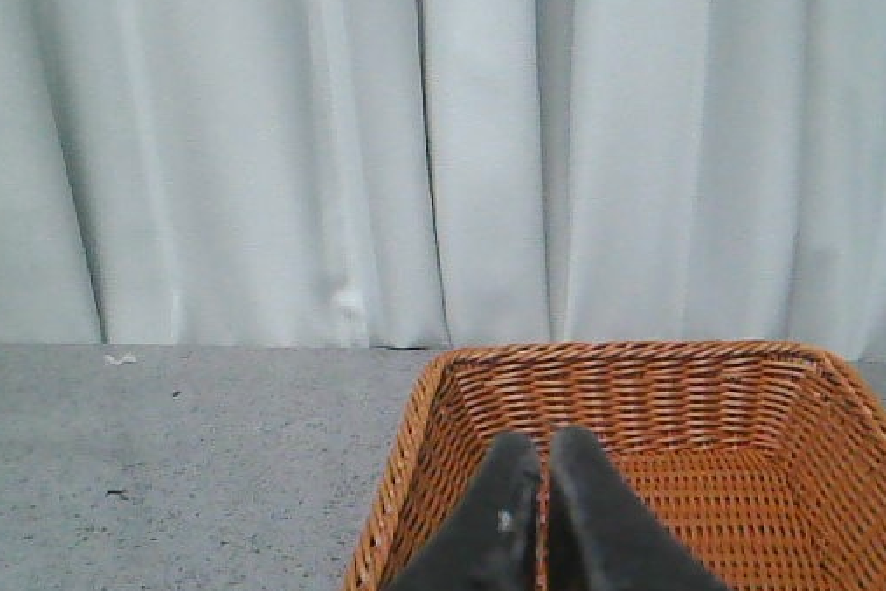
Where does the brown wicker basket at 755,444 sit laterally compared with the fingertips?
A) 5.3 in right
B) 5.3 in left
A)
Is the brown wicker basket at 755,444 beyond where the jaws end up after a 6 in advance along their pointing direction?
A) No
B) Yes
B)
